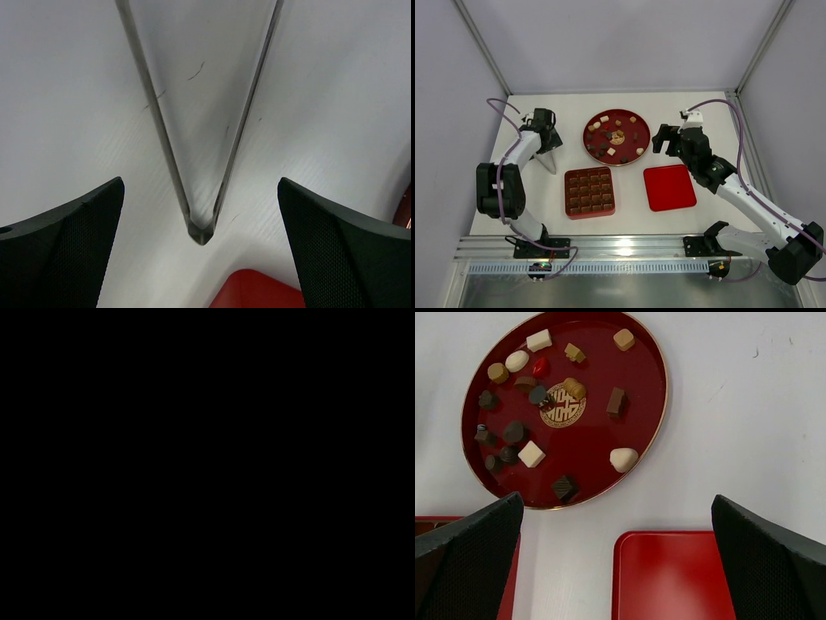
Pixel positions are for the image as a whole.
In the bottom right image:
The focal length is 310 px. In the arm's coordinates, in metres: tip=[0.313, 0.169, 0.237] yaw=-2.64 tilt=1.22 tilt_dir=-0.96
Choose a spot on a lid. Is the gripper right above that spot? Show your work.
Lid: at (676, 593)
Where the gripper would land: (675, 541)
Gap right in the image ≈ -0.002 m
Gap up in the image ≈ -0.053 m
Image right, in the arm's axes = (cos(yaw), sin(yaw)) = (cos(-2.64), sin(-2.64)) = (-0.877, -0.481)
Image up, in the arm's axes = (-sin(yaw), cos(yaw)) = (0.481, -0.877)
Move = gap right × image right + gap up × image up = -0.002 × (-0.877, -0.481) + (-0.053) × (0.481, -0.877) = (-0.024, 0.047) m
Target = tip + move = (0.313, 0.169) + (-0.024, 0.047) = (0.289, 0.216) m
Distance to move = √((-0.024)² + 0.047²) = 0.053 m
Lined up (within 0.02 m)? 0.053 ≥ 0.02, so no
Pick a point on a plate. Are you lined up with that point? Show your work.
Plate: at (604, 361)
Where the gripper would land: (675, 541)
Gap right in the image ≈ -0.083 m
Gap up in the image ≈ 0.246 m
Image right, in the arm's axes = (cos(yaw), sin(yaw)) = (cos(-2.64), sin(-2.64)) = (-0.877, -0.481)
Image up, in the arm's axes = (-sin(yaw), cos(yaw)) = (0.481, -0.877)
Move = gap right × image right + gap up × image up = -0.083 × (-0.877, -0.481) + 0.246 × (0.481, -0.877) = (0.191, -0.176) m
Target = tip + move = (0.313, 0.169) + (0.191, -0.176) = (0.504, -0.007) m
Distance to move = √(0.191² + (-0.176)²) = 0.260 m
Lined up (within 0.02 m)? 0.260 ≥ 0.02, so no
